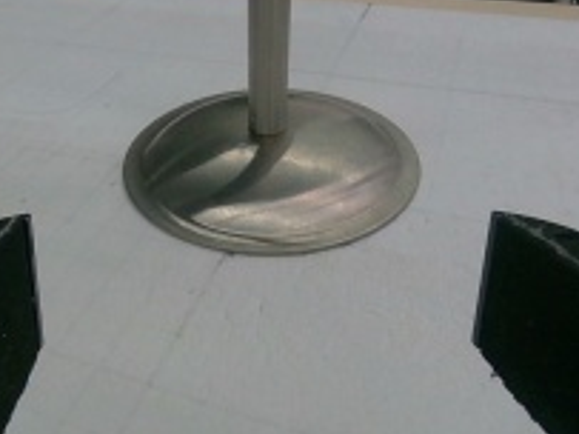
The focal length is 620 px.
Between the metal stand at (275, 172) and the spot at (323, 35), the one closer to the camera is the metal stand at (275, 172).
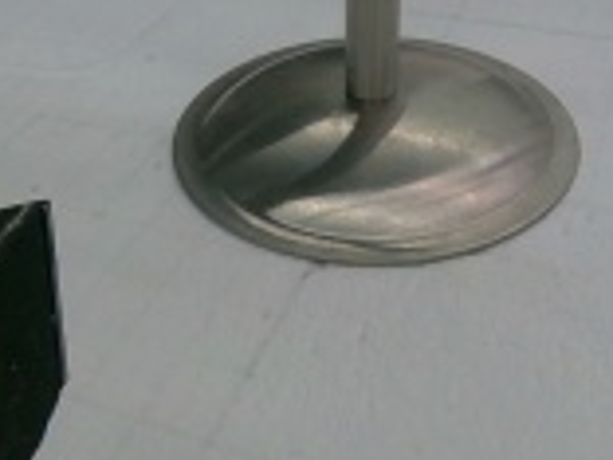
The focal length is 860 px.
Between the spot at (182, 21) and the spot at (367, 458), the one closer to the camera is the spot at (367, 458).
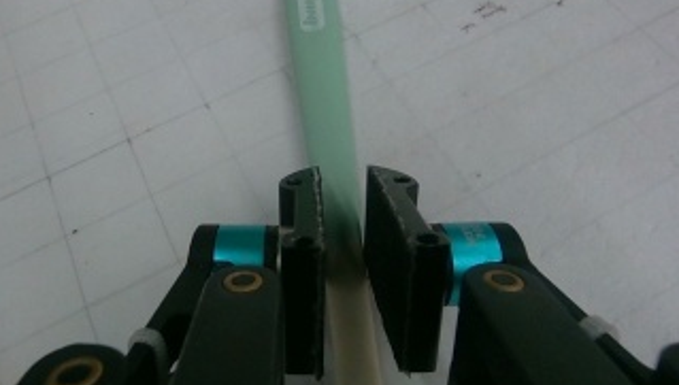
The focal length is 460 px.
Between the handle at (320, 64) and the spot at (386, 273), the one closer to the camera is the spot at (386, 273).
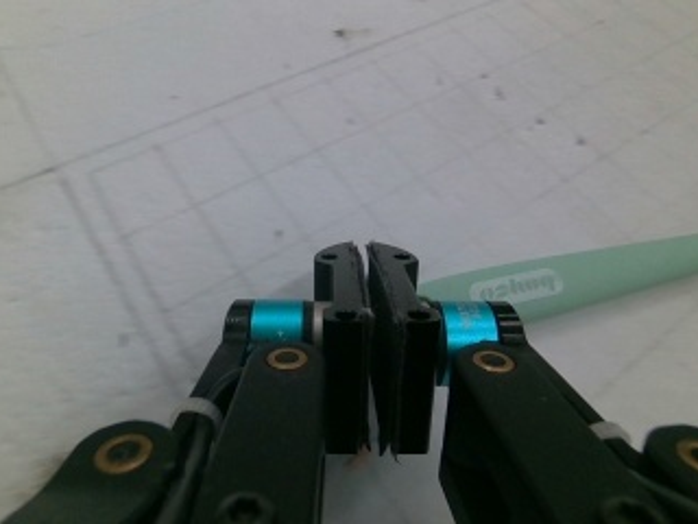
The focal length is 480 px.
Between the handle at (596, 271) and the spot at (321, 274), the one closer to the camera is the spot at (321, 274).
